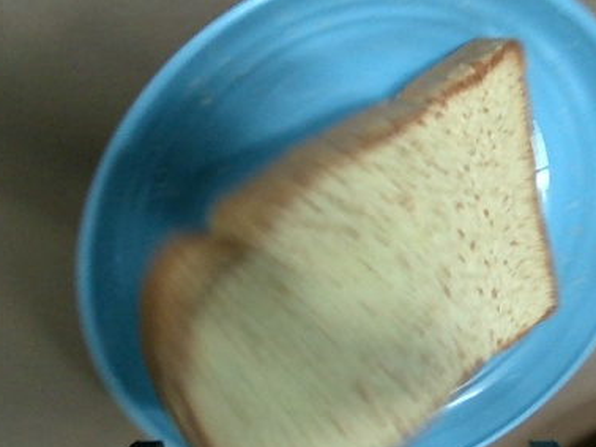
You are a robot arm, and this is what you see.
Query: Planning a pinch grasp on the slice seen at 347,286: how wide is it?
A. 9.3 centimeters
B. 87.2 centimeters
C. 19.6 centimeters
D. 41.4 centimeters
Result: A.
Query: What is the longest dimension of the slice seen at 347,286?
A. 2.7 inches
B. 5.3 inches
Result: B.
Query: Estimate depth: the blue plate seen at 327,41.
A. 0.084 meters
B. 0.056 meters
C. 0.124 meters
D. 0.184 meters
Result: D.
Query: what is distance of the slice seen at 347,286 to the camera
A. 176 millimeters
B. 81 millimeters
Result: A.
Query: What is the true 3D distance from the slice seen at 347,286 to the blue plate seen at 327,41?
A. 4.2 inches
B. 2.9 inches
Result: B.
